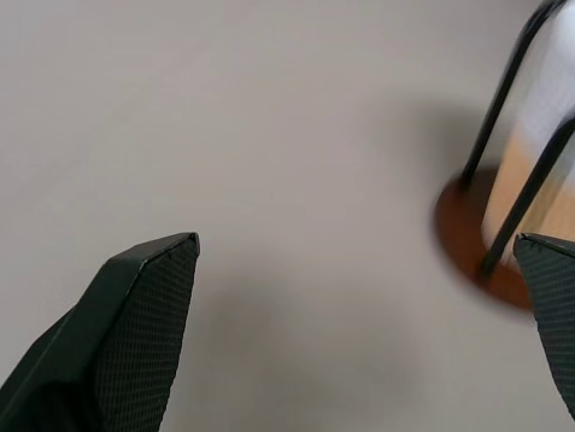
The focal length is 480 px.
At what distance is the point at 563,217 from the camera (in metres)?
0.21

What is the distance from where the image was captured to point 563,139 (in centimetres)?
17.6

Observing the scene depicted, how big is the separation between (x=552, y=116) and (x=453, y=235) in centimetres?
9.4

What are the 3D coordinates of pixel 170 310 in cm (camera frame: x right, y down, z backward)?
(-2.1, 1.7, -8.6)

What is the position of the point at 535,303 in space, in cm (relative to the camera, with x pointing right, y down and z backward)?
(5.1, 1.8, -9.6)

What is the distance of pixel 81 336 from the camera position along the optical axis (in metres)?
0.06

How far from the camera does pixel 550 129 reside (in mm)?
190

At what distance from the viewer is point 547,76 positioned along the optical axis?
0.19 m

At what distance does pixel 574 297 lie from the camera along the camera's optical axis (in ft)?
0.27

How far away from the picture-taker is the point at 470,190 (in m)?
0.29

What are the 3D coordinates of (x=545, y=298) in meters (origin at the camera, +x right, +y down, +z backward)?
(0.051, 0.016, -0.091)

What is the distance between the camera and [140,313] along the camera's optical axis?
7.2cm

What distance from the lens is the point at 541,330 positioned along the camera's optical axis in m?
0.09
